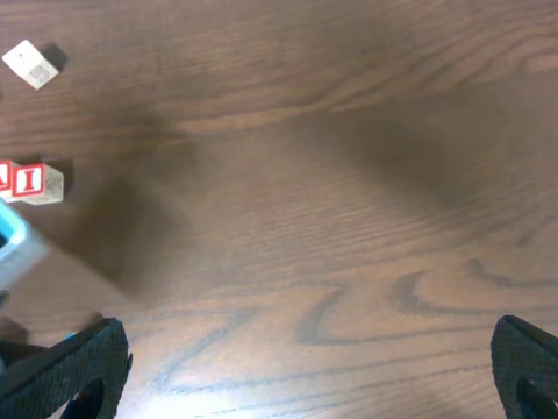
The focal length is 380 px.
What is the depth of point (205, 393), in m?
0.335
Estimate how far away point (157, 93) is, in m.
0.406
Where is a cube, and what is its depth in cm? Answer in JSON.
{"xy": [37, 179], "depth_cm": 35.0}
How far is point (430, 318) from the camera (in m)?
0.351
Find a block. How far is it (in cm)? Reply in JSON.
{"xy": [24, 59], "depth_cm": 38.2}
